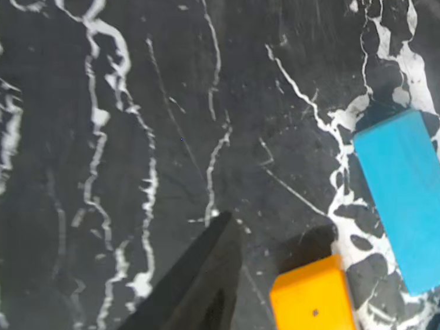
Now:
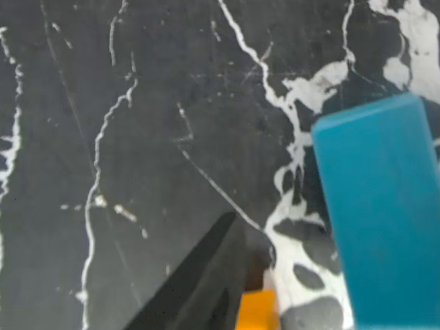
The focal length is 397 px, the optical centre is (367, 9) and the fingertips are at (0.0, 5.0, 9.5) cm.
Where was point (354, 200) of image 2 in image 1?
[385, 182]
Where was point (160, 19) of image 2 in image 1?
[241, 84]
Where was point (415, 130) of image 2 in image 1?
[418, 131]
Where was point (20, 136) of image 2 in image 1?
[156, 177]
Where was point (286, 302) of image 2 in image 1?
[348, 261]
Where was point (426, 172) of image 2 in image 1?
[428, 158]
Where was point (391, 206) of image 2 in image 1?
[408, 183]
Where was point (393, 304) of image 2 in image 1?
[418, 242]
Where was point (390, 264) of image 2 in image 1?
[413, 217]
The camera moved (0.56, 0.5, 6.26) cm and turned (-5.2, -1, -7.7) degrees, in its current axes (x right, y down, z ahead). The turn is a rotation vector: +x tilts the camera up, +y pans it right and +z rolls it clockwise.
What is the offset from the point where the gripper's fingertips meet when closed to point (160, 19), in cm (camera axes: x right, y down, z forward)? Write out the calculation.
Match in image 1: (241, 84)
Lens distortion: small
With the camera's turn undone = (241, 84) rotated by (5.2, 1, 7.7) degrees = (244, 30)
Disparity in x = 244 - 160 = 84 px
Pixels from centre = 244 - 367 = -123 px
Depth = (focal length · move right - pixels from centre · move ahead) / disparity = (397 · 0.56 - (-123) · 6.26) / 84 = (222.32 - (-769.98)) / 84 = 992.3 / 84 = 11.8 cm
Right of the camera = (x - centre x) · depth / focal length = (160 - 367) · 11.8 / 397 = -6.2 cm
Down from the camera = (y - centre y) · depth / focal length = (19 - 9) · 11.8 / 397 = 0.3 cm
Offset = (right, down, depth) - fingertips = (-6.2, 0.3, 11.8) - (0.0, 5.0, 9.5) = (-6.2, -4.7, 2.3) cm
If I closed now, would that point be between the fingertips? no
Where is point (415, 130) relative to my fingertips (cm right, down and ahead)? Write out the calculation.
Match in image 1: (418, 131)
Lens distortion: small, but non-square pixels can throw off triangulation
Depth by eye ≈ 9.8 cm
Right of the camera ≈ 1.2 cm
Down from the camera ≈ 2.8 cm
Offset = (right, down, depth) - fingertips = (1.2, 2.8, 9.8) - (0.0, 5.0, 9.5) = (1.2, -2.2, 0.3) cm
If I closed now, would that point be between the fingertips? no
